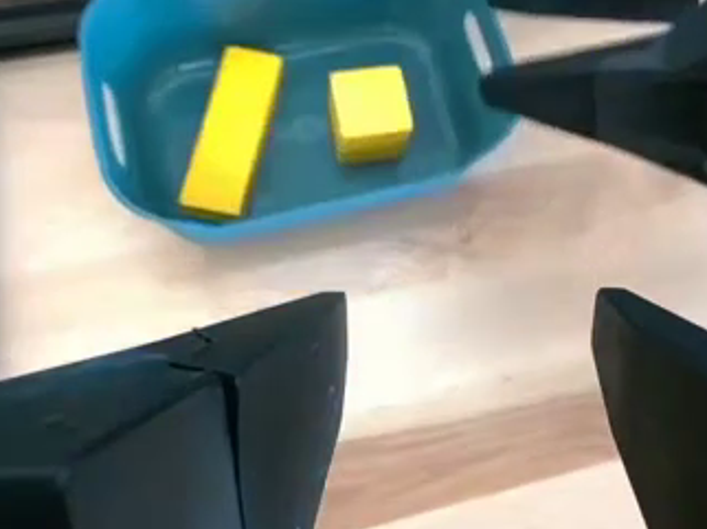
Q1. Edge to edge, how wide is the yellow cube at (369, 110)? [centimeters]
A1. 3.4 cm

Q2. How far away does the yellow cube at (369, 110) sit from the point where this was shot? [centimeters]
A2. 29.6 cm

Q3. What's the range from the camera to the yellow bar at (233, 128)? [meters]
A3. 0.302 m

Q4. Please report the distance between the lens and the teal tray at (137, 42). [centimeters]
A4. 29.5 cm

